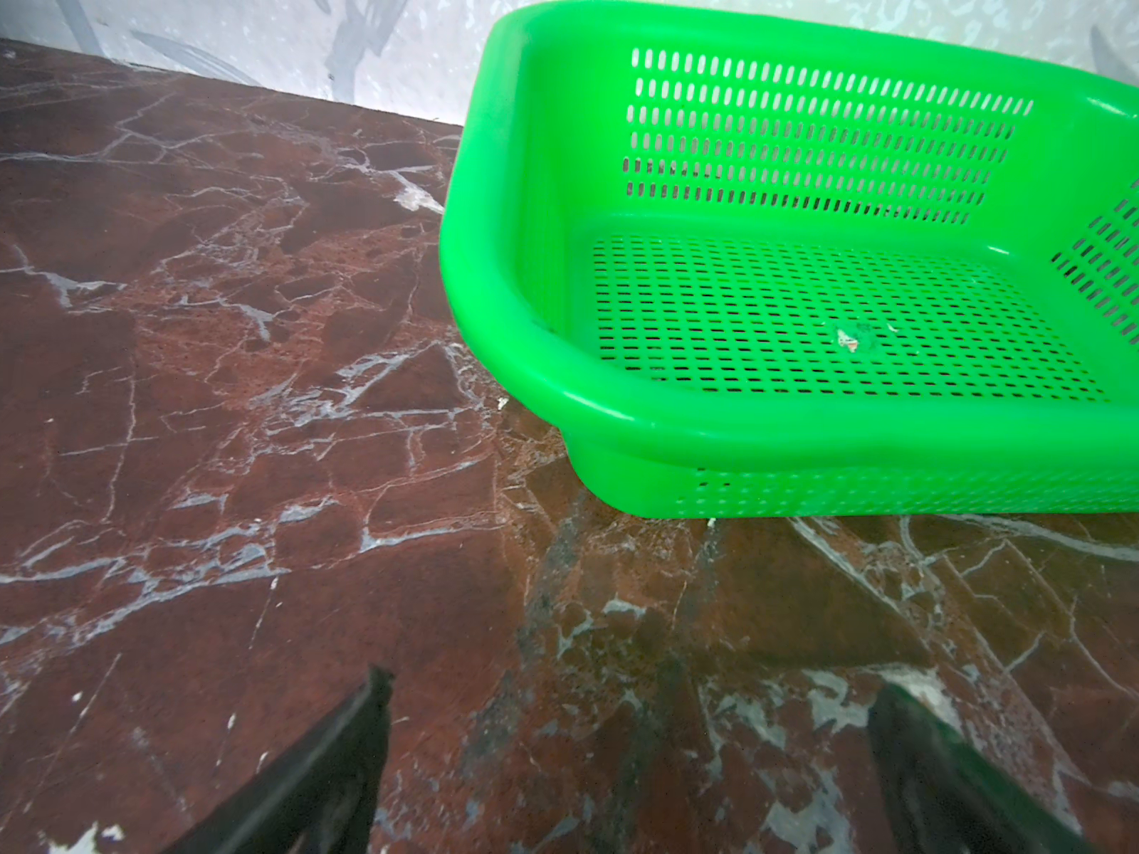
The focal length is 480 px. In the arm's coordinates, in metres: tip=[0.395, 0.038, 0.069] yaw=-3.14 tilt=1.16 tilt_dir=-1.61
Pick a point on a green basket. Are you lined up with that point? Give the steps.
Green basket: at (842, 271)
Going straight down, the gripper lands at: (594, 756)
Offset right in the picture ≈ 0.145 m
Offset up in the picture ≈ 0.239 m
Picture right, in the arm's axes = (cos(yaw), sin(yaw)) = (cos(-3.14), sin(-3.14)) = (-1.000, -0.002)
Picture up, in the arm's axes = (-sin(yaw), cos(yaw)) = (0.002, -1.000)
Move = offset right · picture right + offset up · picture up = 0.145 · (-1.000, -0.002) + 0.239 · (0.002, -1.000) = (-0.145, -0.239) m
Goal = tip + move = (0.395, 0.038) + (-0.145, -0.239) = (0.250, -0.201) m
Distance to move = √((-0.145)² + (-0.239)²) = 0.280 m
Lined up (within 0.02 m)? 0.280 ≥ 0.02, so no
